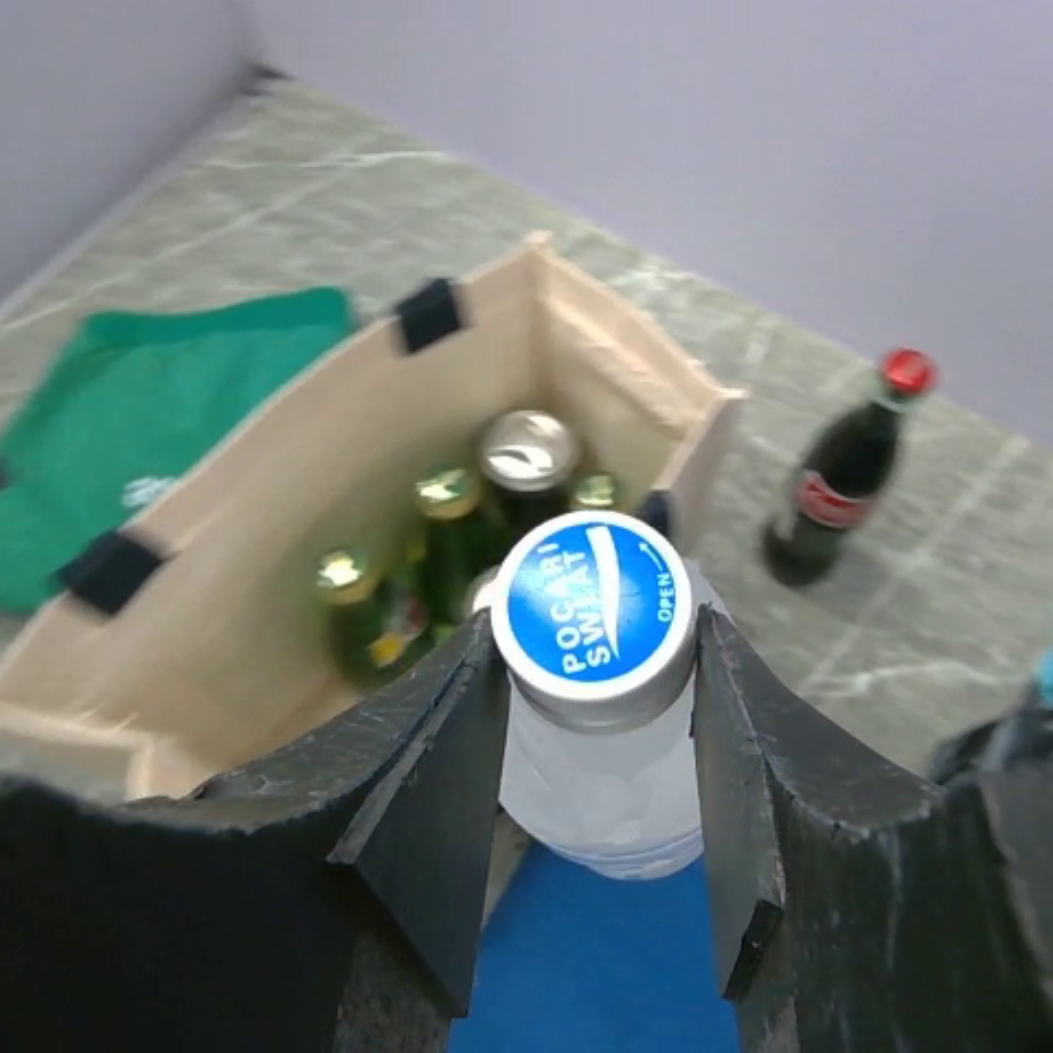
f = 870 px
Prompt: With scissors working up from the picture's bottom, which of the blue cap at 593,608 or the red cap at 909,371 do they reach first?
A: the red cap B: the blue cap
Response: B

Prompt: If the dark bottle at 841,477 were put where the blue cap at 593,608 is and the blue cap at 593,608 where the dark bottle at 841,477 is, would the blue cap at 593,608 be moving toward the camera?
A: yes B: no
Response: B

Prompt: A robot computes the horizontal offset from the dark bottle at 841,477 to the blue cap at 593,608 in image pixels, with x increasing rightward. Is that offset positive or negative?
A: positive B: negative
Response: B

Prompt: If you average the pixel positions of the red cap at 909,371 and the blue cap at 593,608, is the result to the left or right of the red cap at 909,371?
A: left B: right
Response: A

